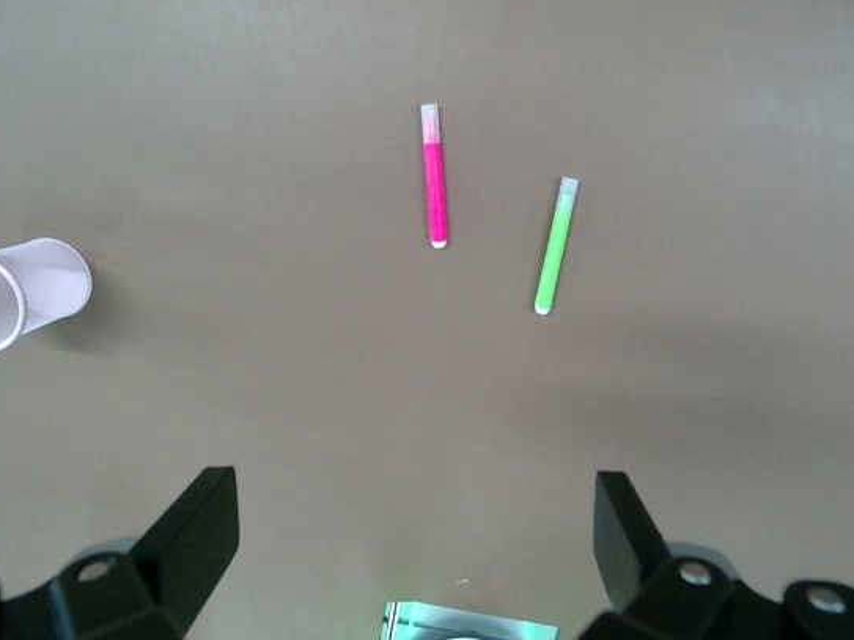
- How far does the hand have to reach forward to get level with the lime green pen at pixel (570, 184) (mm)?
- 405 millimetres.
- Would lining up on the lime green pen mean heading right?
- Yes.
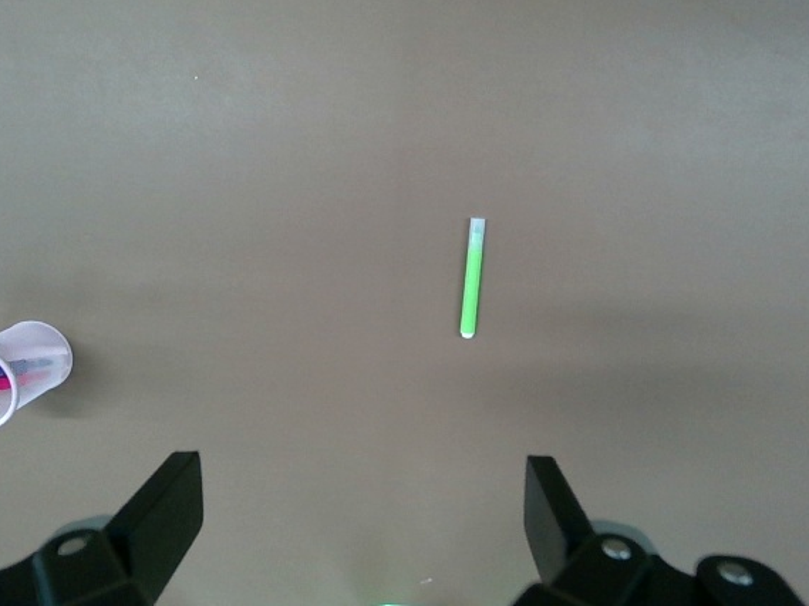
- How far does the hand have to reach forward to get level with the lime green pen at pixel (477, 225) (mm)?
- 427 millimetres.
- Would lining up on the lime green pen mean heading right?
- Yes.
